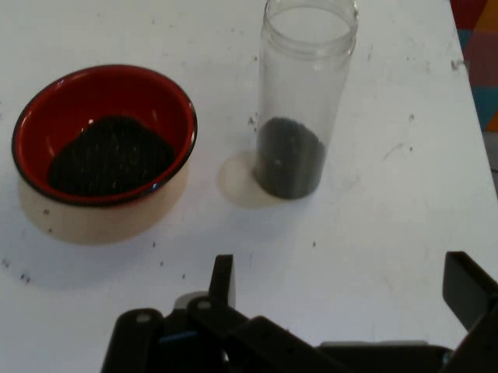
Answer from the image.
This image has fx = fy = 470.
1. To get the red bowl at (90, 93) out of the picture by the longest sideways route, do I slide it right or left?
right
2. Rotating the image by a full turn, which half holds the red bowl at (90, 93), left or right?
left
